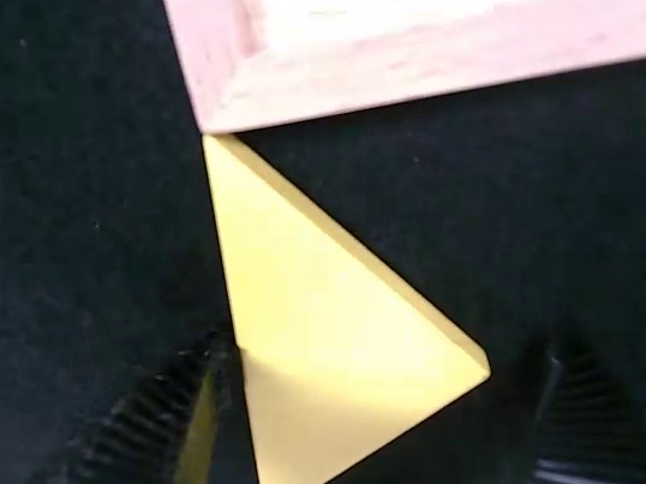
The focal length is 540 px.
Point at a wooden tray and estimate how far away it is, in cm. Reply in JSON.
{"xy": [271, 53], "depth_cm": 9.1}
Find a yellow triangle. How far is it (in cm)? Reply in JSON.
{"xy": [352, 359], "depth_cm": 12.2}
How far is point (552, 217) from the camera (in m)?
0.101
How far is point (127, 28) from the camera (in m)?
0.096
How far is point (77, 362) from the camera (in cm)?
13.5
